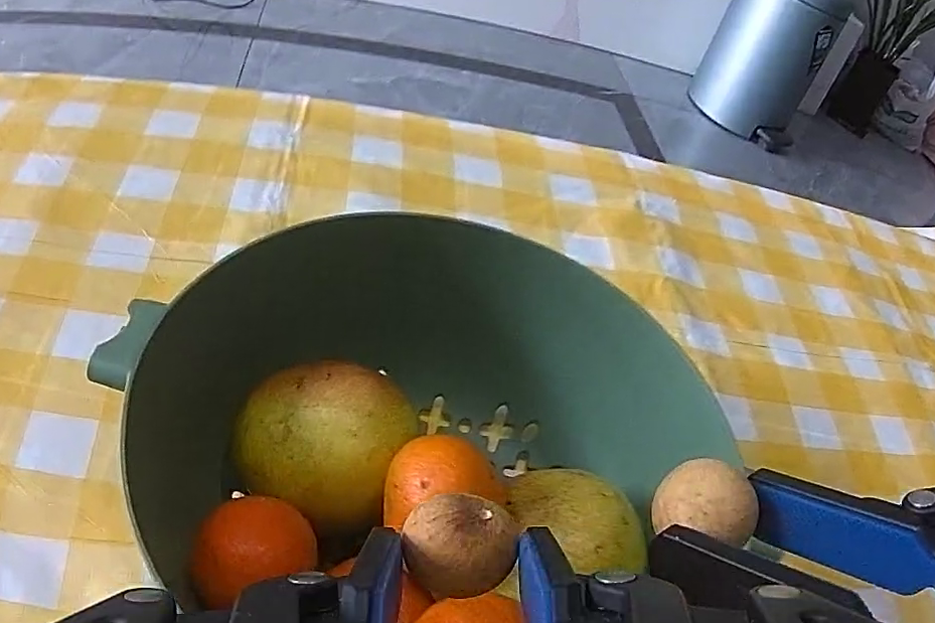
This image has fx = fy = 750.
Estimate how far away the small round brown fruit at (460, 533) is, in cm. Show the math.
Actual span ≈ 2.1 cm
Edges: (459, 493), (464, 598)
Span in pixels = √((464 - 459)² + (598 - 493)²) = 105 px
Distance from the camera = focal length · actual span / span in pixels = 750 · 2.1 / 105 = 15.0 cm
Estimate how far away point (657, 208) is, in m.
0.475
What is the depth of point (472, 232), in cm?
28.4
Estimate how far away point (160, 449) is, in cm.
20.6
